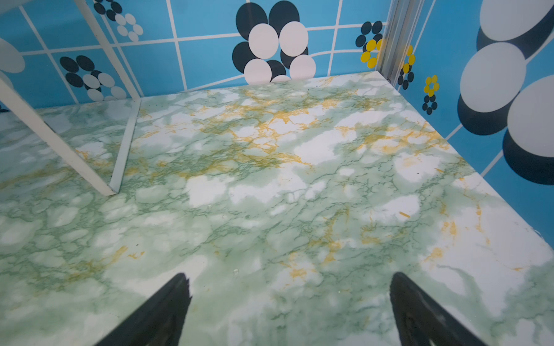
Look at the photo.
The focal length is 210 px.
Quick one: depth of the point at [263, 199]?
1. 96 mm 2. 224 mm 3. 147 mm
2.
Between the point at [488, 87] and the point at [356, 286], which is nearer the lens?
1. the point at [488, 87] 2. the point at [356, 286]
2.
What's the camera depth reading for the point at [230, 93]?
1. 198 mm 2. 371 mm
2.
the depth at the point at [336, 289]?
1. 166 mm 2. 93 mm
1.
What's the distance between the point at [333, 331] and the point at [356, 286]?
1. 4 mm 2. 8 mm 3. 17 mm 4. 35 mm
4.
